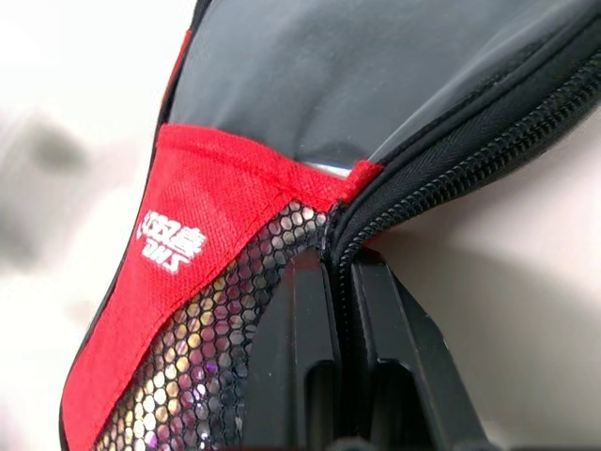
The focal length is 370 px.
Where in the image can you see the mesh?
(202, 357)

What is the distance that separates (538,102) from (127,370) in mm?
125

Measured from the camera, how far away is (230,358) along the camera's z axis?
97 mm

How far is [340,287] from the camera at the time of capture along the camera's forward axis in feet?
0.26

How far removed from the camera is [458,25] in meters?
0.09

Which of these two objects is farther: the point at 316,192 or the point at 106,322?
the point at 106,322

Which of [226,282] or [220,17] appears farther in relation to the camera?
[220,17]

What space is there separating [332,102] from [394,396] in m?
0.08

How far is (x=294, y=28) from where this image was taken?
11.9 cm

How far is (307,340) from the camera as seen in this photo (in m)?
0.06

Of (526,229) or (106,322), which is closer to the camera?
(526,229)

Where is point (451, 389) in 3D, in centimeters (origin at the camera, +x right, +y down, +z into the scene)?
(2.4, 2.6, 5.7)

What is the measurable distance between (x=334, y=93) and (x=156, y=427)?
107 mm

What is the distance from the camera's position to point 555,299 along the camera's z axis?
0.268 ft

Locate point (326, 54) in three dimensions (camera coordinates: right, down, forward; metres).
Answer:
(0.009, -0.052, 0.111)

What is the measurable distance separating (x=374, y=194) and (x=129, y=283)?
0.303 ft

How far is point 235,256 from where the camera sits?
104 millimetres

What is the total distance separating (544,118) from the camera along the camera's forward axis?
67 millimetres
